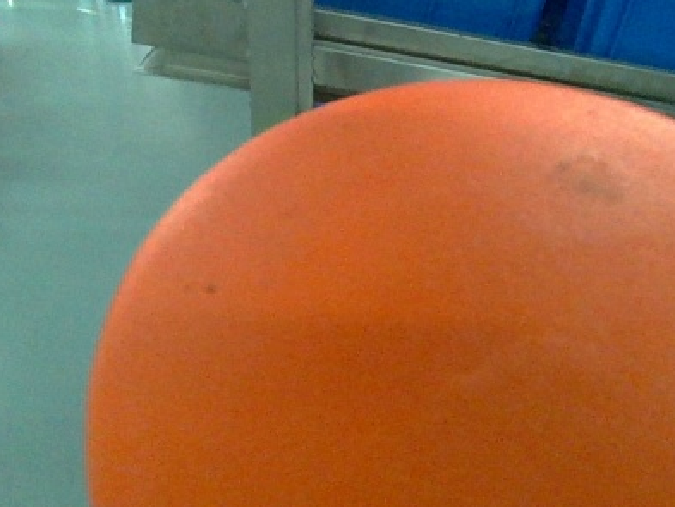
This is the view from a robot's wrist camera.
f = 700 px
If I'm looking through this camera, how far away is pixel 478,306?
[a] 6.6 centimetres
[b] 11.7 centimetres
[a]

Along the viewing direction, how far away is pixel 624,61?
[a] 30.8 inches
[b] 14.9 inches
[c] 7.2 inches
[a]

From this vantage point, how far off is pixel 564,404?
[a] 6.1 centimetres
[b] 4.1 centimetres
[a]

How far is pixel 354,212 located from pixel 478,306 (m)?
0.016 metres

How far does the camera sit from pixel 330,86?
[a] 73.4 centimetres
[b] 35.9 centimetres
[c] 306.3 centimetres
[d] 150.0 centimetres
[a]

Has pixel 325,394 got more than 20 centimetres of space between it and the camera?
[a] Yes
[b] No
[b]

